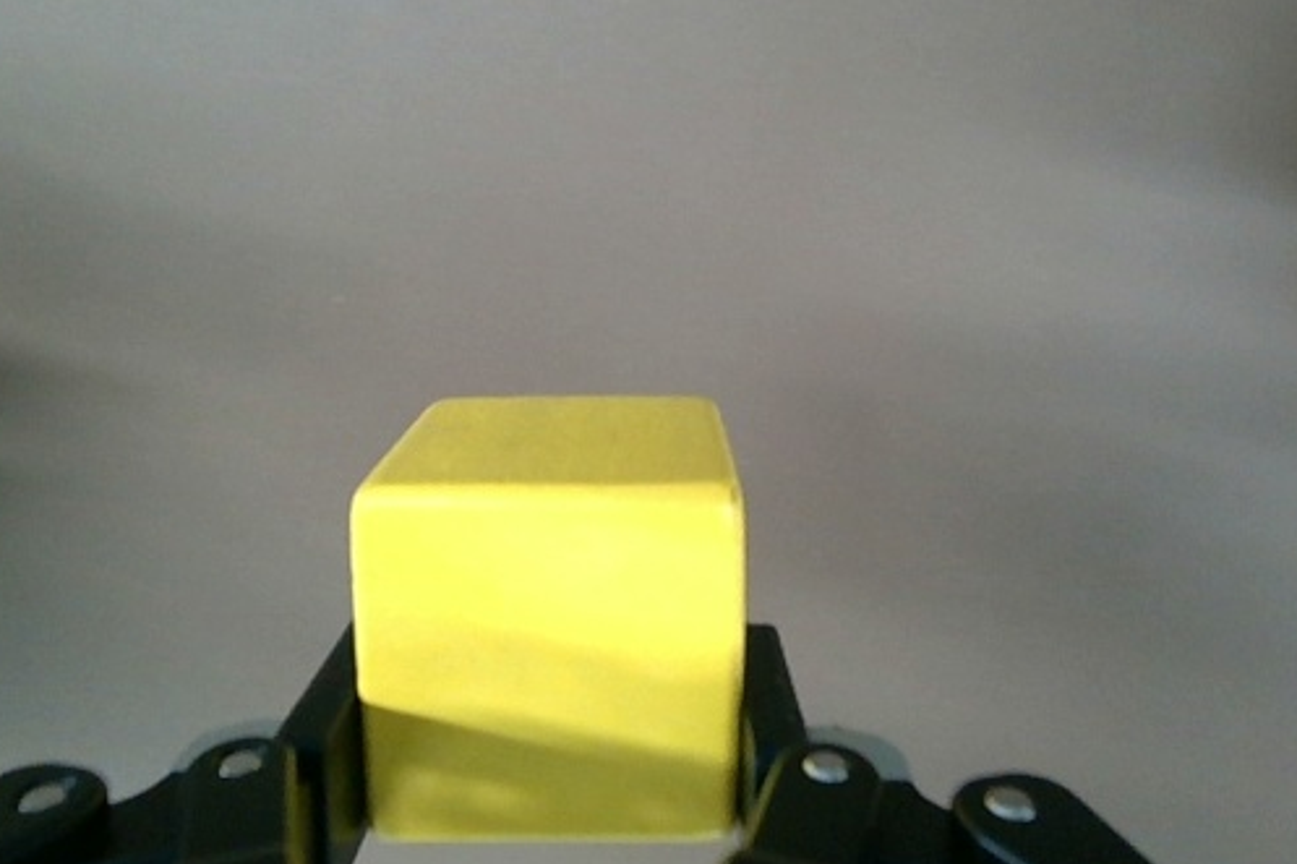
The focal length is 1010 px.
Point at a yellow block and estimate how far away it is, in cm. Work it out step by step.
Position in the image: (544, 544)
Edges: (357, 620), (746, 615)
Span in pixels = sqrt((746 - 357)**2 + (620 - 615)**2) = 389 px
Physical span ~ 5.1 cm
Depth = focal length * physical span / span in pixels = 1010 * 5.1 / 389 = 13.2 cm
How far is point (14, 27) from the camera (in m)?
0.46
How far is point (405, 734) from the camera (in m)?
0.13
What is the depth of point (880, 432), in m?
0.45
